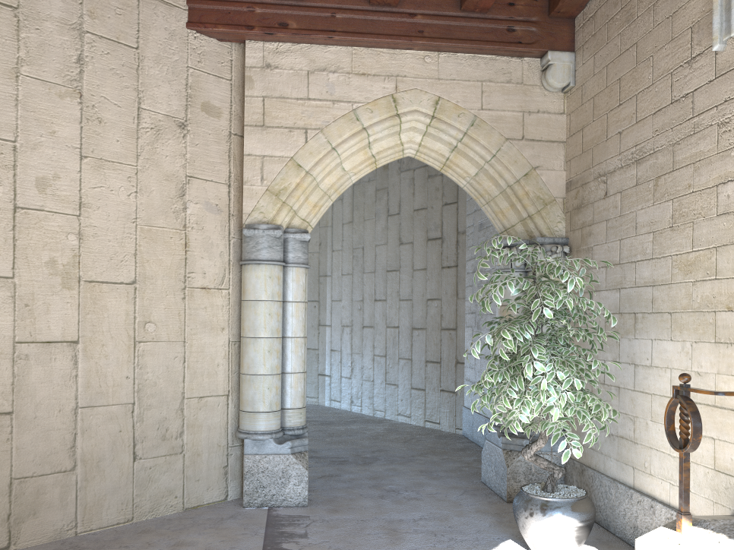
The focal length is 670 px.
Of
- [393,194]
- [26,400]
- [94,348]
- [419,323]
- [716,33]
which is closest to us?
[716,33]

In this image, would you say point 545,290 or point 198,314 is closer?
point 545,290

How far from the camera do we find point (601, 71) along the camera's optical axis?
4075 mm

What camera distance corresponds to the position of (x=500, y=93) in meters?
4.53

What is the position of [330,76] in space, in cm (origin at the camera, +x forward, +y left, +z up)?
(440, 24, 127)

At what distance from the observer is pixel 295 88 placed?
14.3 feet

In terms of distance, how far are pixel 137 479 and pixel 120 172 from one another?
1745 millimetres

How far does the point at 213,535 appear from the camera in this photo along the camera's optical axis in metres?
3.56

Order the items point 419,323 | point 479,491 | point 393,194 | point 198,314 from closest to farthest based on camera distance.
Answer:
point 198,314, point 479,491, point 419,323, point 393,194

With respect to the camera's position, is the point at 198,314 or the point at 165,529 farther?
the point at 198,314

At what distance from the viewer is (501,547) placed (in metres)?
3.43

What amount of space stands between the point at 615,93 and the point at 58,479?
146 inches

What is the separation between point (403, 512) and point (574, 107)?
9.21ft

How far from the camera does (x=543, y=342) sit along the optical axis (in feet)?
10.2

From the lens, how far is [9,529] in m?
3.28

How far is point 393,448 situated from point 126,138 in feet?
11.9

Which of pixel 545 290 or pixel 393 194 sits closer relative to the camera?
pixel 545 290

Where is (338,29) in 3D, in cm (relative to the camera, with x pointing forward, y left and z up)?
(430, 18, 153)

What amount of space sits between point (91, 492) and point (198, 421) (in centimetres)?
75

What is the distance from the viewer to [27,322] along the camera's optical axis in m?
3.39

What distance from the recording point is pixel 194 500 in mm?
4071

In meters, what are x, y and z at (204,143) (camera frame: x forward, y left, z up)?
(4.24, 1.02, 0.81)

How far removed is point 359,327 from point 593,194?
4.80 m
